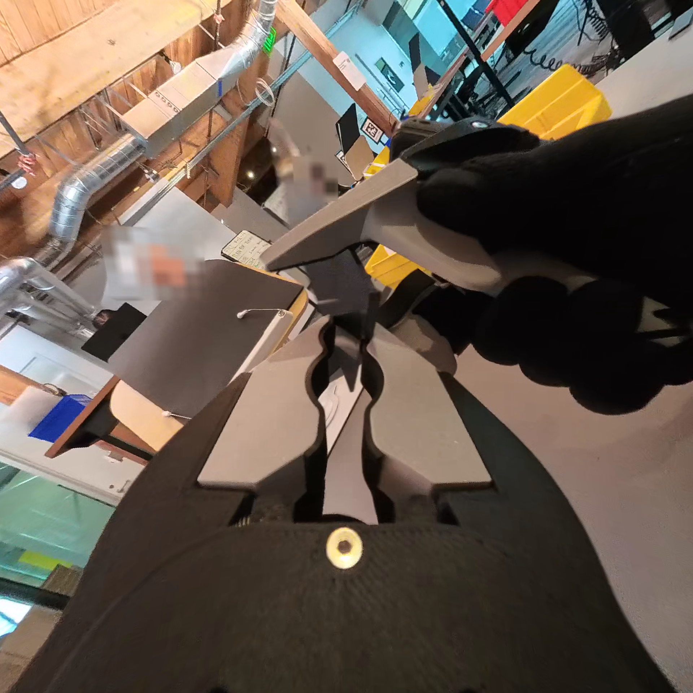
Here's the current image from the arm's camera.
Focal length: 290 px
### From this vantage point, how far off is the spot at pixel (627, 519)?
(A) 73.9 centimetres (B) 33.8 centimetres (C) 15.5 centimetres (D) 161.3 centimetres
(C) 15.5 centimetres

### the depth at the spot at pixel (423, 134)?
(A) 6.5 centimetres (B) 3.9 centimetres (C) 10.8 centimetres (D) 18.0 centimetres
(D) 18.0 centimetres

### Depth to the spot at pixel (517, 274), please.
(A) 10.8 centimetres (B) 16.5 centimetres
(A) 10.8 centimetres

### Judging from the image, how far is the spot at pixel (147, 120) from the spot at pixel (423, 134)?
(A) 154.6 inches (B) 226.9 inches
(A) 154.6 inches

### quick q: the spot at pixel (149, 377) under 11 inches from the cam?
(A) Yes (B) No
(B) No

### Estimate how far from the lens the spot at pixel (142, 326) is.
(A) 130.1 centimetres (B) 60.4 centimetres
(B) 60.4 centimetres

